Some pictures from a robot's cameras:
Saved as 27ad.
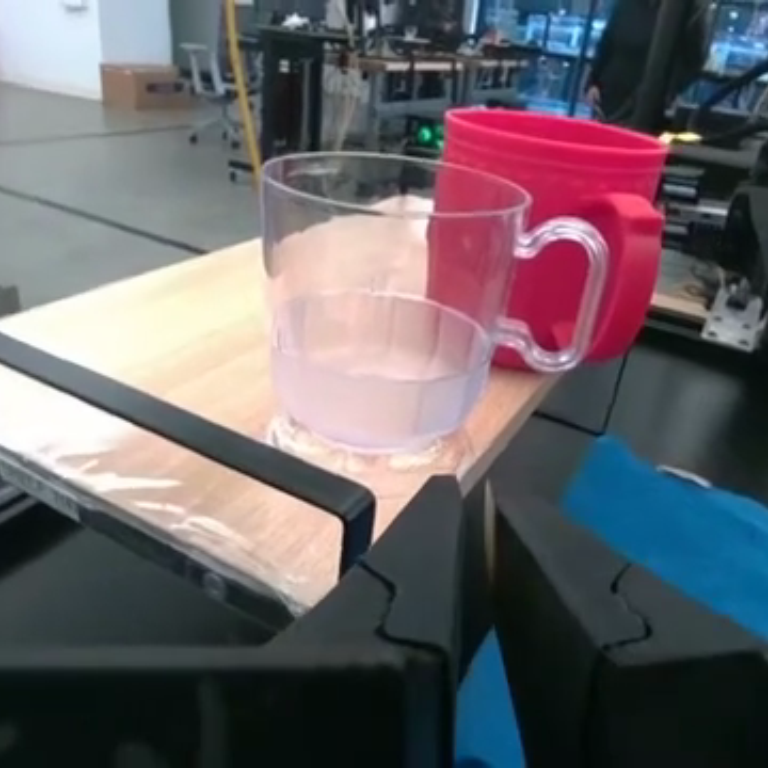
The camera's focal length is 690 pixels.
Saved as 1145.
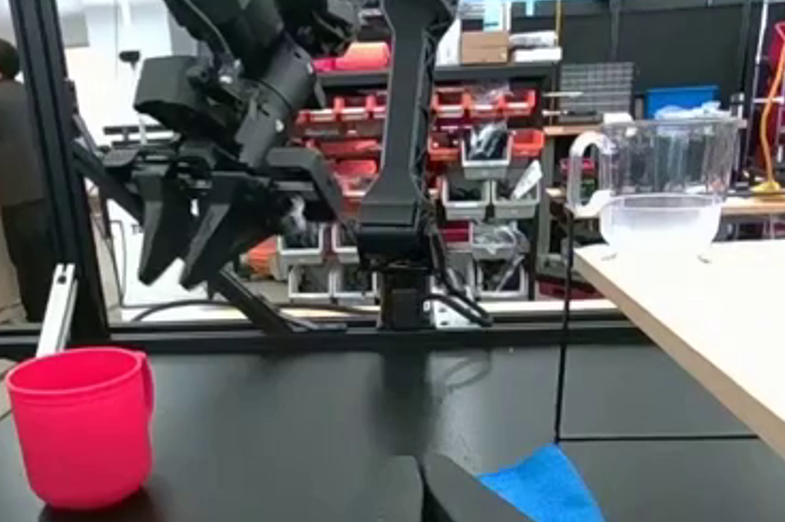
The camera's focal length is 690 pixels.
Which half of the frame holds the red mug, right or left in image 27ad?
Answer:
right
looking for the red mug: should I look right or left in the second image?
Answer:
left
